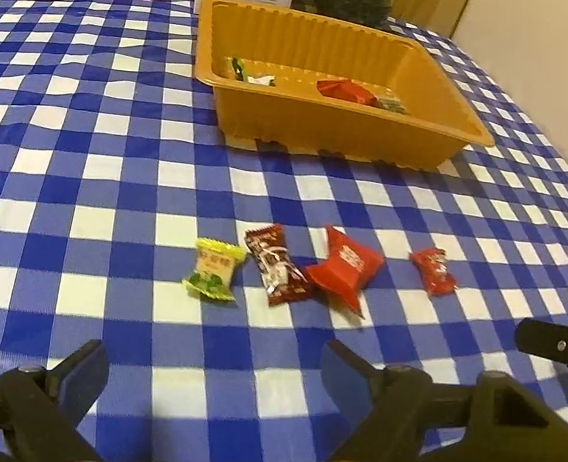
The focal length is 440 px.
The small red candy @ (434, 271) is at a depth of 30 centimetres.
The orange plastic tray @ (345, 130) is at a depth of 36 centimetres.
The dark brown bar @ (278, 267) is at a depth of 27 centimetres.
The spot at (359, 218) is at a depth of 34 centimetres.
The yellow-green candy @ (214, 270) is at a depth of 25 centimetres.
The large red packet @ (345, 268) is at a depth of 27 centimetres.
